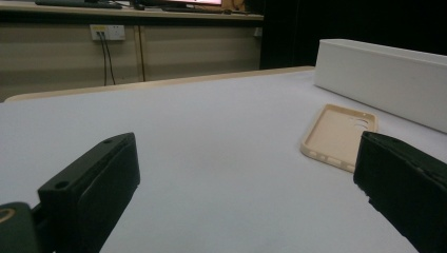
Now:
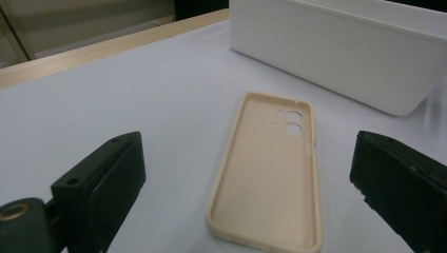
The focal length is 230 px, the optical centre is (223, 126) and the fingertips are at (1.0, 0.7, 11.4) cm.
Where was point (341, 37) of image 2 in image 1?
[401, 73]
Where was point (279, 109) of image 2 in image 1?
[350, 117]
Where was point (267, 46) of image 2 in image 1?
[344, 82]
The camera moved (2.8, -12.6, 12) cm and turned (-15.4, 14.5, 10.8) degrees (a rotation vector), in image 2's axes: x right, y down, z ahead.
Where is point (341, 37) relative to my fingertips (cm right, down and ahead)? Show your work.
Match in image 1: (401, 73)
Lens distortion: small
With the camera's turn undone = (401, 73) rotated by (15.4, -14.5, -10.8) degrees = (318, -12)
Disparity in y = -12 − 37 = -49 px
Pixels from centre = -12 − 126 = -138 px
Depth = (focal length × move down − pixels from centre × move ahead) / disparity = (230 × (-12.6) − (-138) × 12) / (-49) = (-2898 − (-1656)) / (-49) = -1242 / (-49) = 25.3 cm
Right of the camera ≈ 13.0 cm
Down from the camera ≈ -10.0 cm
From the fingertips = (right, down, depth) − fingertips = (13.0, -10.0, 25.3) − (1.0, 0.7, 11.4) = (12.0, -10.7, 13.9) cm
Between the fingers? no
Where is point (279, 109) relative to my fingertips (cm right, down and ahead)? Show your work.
Match in image 1: (350, 117)
Lens distortion: small
With the camera's turn undone = (350, 117) rotated by (15.4, -14.5, -10.8) degrees = (278, 39)
Disparity in y = 39 − 109 = -70 px
Pixels from centre = 39 − 126 = -87 px
Depth = (focal length × move down − pixels from centre × move ahead) / disparity = (230 × (-12.6) − (-87) × 12) / (-70) = (-2898 − (-1044)) / (-70) = -1854 / (-70) = 26.5 cm
Right of the camera = (x − centre x) × depth / focal length = (279 − 223) × 26.5 / 230 = 6.5 cm
Down from the camera = (y − centre y) × depth / focal length = (109 − 126) × 26.5 / 230 = -2.0 cm
From the fingertips = (right, down, depth) − fingertips = (6.5, -2.0, 26.5) − (1.0, 0.7, 11.4) = (5.5, -2.7, 15.1) cm
Between the fingers? no
